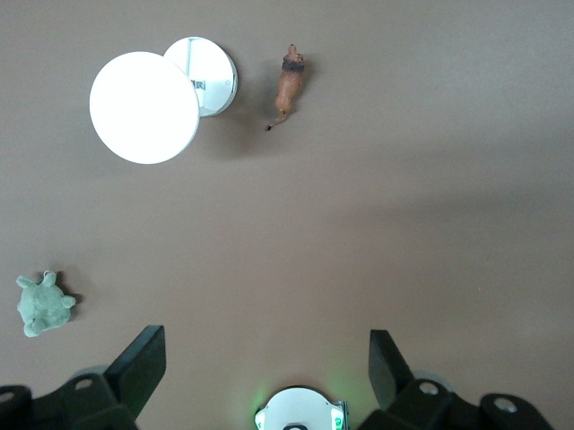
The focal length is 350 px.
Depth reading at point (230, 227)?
~637 mm
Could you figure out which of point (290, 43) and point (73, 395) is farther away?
point (290, 43)
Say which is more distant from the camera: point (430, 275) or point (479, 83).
point (430, 275)
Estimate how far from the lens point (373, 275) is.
~653 mm
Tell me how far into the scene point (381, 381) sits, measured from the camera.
~130 mm
